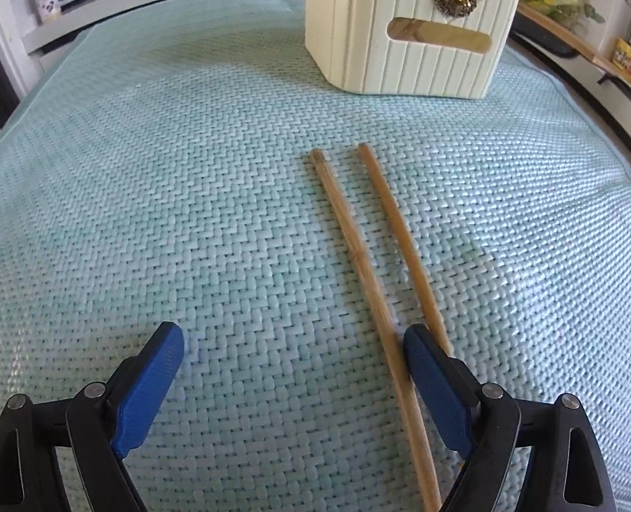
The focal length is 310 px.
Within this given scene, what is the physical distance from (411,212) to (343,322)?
0.223 feet

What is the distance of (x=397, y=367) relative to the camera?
0.109 m

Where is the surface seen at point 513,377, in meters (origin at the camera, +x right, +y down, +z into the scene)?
(0.089, 0.054, 0.108)

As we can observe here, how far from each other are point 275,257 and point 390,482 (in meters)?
0.105

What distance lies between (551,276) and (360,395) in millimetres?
128

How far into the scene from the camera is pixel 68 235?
13.2 centimetres

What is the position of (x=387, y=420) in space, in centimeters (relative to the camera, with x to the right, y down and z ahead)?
(2.8, 6.2, 10.1)

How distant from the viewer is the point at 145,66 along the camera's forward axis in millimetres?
232

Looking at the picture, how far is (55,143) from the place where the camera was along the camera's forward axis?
173 mm

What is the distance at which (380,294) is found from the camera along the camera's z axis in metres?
0.126

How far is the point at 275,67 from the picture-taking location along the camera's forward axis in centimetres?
22.2

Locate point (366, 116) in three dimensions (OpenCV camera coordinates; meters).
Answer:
(0.035, -0.093, 0.189)

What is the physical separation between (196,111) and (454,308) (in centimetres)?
20.3

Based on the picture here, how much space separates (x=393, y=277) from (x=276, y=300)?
51mm

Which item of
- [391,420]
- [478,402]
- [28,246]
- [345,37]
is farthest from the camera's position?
[345,37]

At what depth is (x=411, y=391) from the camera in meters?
0.104

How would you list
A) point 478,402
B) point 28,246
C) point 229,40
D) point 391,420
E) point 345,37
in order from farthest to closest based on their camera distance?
point 229,40, point 345,37, point 28,246, point 391,420, point 478,402

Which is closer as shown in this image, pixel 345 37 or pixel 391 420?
pixel 391 420

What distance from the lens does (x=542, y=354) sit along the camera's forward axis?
0.373 ft

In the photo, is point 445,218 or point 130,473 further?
point 445,218

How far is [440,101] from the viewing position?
0.217 meters

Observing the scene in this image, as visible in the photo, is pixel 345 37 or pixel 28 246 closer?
pixel 28 246

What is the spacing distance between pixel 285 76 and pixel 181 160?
0.118 meters
